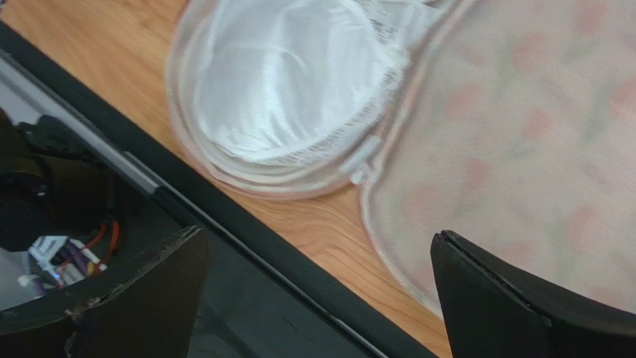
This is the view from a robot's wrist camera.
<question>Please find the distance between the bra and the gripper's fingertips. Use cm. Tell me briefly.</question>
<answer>My estimate: 17.4 cm.</answer>
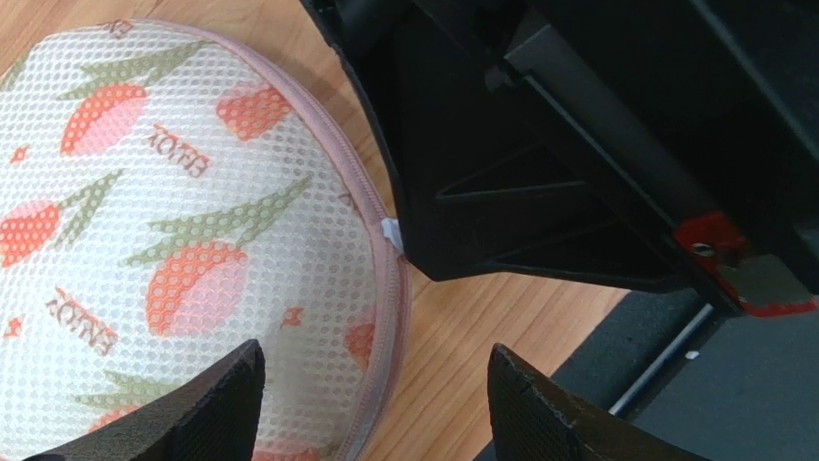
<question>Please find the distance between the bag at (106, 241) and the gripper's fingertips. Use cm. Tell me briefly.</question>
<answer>My estimate: 8.0 cm.</answer>
